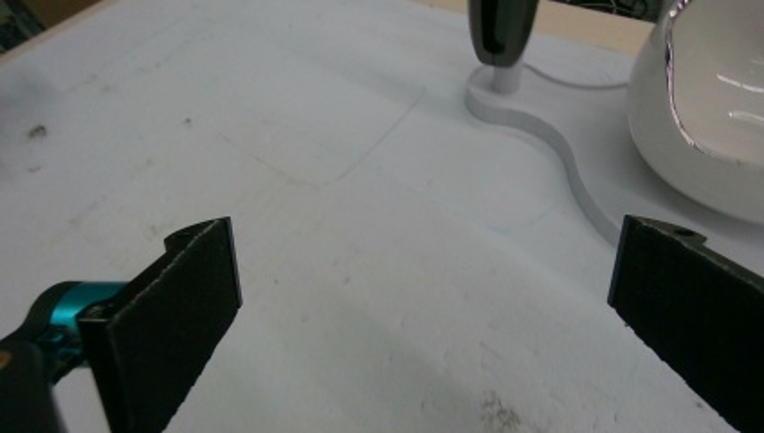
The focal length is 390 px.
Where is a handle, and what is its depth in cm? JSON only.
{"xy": [500, 31], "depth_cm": 22.7}
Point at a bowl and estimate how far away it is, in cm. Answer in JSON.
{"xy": [707, 116], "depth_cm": 22.4}
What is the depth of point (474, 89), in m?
0.298
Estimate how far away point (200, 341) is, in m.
0.076
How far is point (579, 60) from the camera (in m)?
0.318
